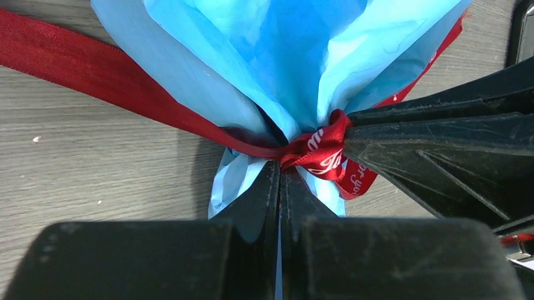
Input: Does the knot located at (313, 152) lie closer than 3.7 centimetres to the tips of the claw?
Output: Yes.
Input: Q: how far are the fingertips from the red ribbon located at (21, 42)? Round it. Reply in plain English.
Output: The gap from the gripper tips to the red ribbon located at (21, 42) is around 11 centimetres.
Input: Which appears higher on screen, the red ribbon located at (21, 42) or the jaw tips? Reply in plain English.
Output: The red ribbon located at (21, 42) is higher in the photo.
